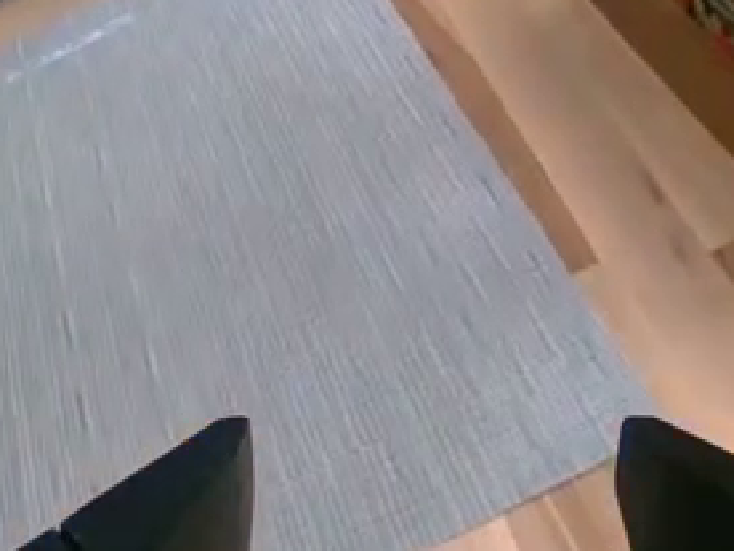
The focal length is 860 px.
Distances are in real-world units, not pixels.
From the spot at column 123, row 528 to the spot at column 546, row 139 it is 0.40 m.
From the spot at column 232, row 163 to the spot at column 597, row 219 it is 0.21 m.
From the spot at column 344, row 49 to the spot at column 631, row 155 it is 0.20 m.
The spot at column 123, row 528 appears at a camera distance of 0.07 m.
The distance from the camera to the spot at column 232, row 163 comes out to 0.50 m.
